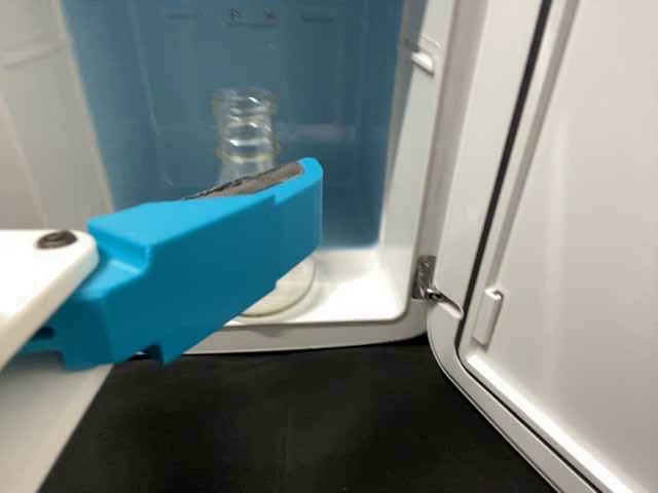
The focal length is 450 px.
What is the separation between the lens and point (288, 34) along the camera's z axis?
15.42 inches

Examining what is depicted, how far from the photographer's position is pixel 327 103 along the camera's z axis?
0.427 meters

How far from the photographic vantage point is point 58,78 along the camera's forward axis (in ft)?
0.853

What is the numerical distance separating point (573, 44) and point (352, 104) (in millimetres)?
270

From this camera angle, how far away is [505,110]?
0.203 metres

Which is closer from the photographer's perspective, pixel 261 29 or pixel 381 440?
pixel 381 440

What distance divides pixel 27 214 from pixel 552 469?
0.307 m

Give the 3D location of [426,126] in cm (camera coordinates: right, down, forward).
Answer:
(5.6, -6.7, 24.8)

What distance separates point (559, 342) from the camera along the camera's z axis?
0.215 meters

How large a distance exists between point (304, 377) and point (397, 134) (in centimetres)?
17.6

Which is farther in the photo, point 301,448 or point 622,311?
point 301,448

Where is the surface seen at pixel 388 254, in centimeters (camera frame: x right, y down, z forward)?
(4.9, 0.5, 34.4)

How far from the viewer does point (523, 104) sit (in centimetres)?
19.4

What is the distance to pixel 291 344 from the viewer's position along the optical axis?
0.313 meters

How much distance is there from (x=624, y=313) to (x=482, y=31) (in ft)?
0.450

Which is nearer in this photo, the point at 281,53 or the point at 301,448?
the point at 301,448

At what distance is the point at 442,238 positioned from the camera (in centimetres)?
26.4

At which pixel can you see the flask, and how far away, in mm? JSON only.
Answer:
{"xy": [245, 128], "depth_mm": 254}
